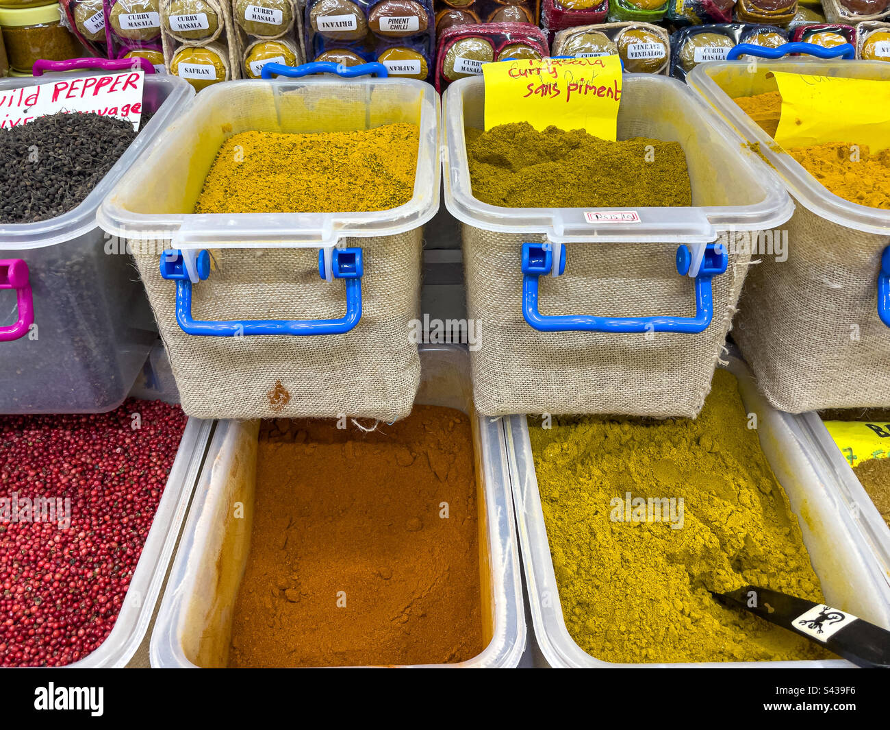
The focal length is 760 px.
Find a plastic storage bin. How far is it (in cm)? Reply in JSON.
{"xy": [228, 537], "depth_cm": 64.2}
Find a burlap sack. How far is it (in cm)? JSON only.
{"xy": [296, 362], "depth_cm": 57.7}
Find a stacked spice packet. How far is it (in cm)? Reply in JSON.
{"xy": [484, 48], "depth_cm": 80.8}
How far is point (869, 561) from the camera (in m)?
0.57
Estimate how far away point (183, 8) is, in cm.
78.9
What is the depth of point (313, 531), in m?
0.67
